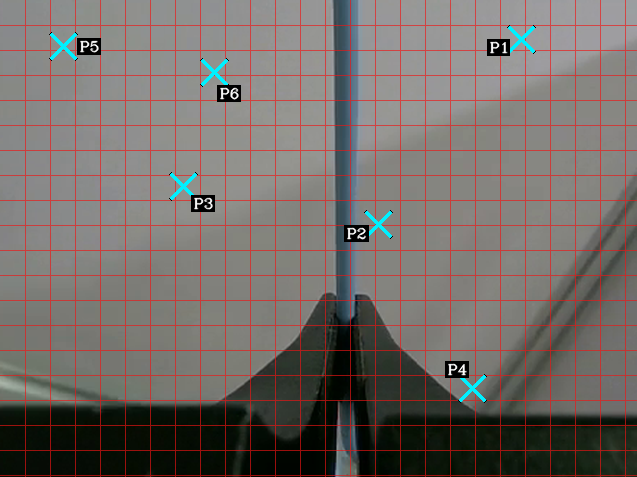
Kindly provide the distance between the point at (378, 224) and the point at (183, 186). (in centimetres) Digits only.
18.3
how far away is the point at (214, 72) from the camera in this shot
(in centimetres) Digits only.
44.7
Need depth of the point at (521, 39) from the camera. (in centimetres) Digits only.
49.0
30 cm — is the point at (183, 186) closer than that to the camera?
no
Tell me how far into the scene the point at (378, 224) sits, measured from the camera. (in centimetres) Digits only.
53.7
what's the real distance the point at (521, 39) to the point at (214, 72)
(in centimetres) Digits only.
27.0
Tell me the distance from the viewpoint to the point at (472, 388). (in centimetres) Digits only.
65.1
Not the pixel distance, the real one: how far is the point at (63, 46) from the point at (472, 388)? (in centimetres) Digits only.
53.7
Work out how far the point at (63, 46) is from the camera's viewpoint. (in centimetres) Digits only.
41.6
